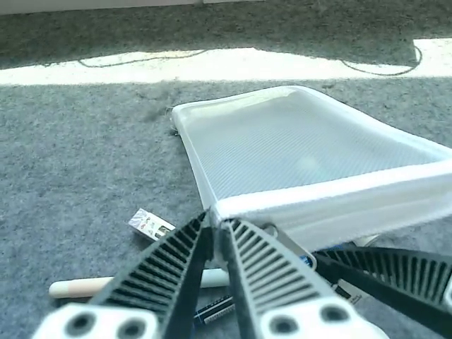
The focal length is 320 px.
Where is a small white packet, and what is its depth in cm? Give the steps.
Pixel: (146, 222)
Edges: (145, 235), (156, 216)
Size in the image = √((156 - 145)² + (235 - 216)²) = 22 px
Physical size ≈ 1.7 cm
Distance from the camera = focal length · physical size / size in the image = 320 · 1.7 / 22 = 24.7 cm
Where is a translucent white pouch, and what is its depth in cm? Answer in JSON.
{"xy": [388, 183], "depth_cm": 13.8}
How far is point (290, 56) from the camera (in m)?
0.381
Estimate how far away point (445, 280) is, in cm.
11.2
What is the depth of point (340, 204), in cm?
13.8
